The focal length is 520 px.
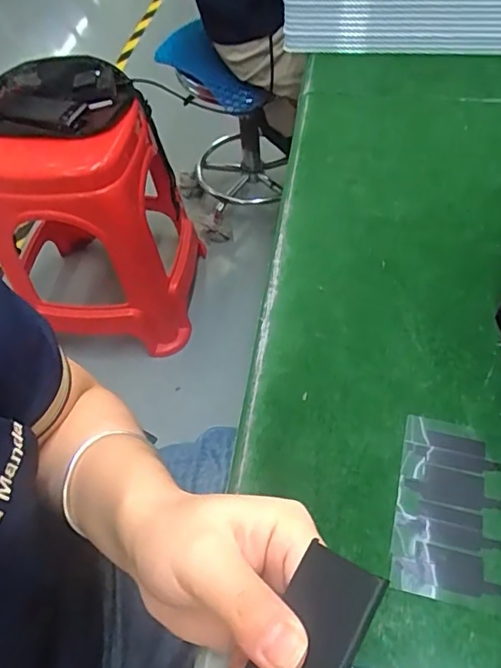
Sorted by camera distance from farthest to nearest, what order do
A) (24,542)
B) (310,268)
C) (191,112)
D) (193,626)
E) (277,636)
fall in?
1. (191,112)
2. (310,268)
3. (24,542)
4. (193,626)
5. (277,636)

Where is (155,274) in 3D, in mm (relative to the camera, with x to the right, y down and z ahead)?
(-202, -127, 1117)

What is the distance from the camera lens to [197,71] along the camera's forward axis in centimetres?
113.0

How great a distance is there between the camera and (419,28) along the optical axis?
0.562 meters

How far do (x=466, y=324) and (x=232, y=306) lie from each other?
4.389 feet

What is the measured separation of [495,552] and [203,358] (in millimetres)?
1491

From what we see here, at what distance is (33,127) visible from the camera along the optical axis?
3.163ft

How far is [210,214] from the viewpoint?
1.445 m

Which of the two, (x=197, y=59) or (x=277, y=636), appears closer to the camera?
(x=277, y=636)

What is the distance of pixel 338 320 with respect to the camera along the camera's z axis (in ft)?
1.120

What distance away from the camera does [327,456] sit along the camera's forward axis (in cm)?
29.0

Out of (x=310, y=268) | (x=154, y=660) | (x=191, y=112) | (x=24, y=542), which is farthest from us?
(x=191, y=112)

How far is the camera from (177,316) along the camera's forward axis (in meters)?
1.237

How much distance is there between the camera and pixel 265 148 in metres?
1.490

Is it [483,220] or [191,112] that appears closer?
[483,220]

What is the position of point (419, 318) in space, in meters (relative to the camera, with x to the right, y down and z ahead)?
(0.112, -0.010, 0.340)

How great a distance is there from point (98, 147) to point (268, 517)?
88.8cm

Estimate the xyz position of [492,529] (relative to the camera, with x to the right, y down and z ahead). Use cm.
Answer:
(12.3, 10.0, 26.0)

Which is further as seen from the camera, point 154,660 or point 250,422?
point 154,660

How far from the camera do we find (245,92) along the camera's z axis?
3.627ft

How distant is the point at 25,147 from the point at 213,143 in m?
0.595

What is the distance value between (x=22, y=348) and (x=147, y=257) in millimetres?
801

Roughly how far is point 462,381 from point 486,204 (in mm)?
160
